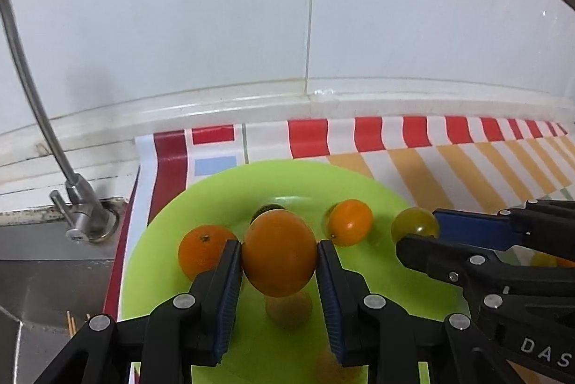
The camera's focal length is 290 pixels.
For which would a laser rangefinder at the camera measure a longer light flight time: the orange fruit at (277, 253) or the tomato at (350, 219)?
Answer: The tomato.
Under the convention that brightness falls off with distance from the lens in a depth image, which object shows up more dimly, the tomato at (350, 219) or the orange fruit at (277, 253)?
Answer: The tomato.
